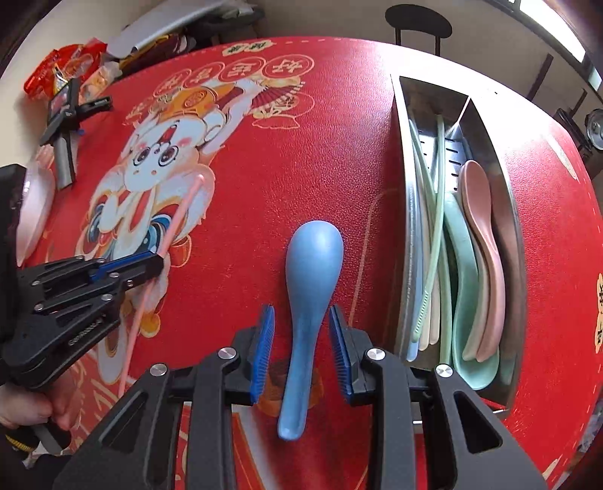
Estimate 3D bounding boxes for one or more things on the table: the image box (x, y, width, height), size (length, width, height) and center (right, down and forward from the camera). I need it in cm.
- blue spoon: [278, 221, 65, 220]; [13.7, 3.3, 2.2]; [-0.1, 5.2, 13.3] cm

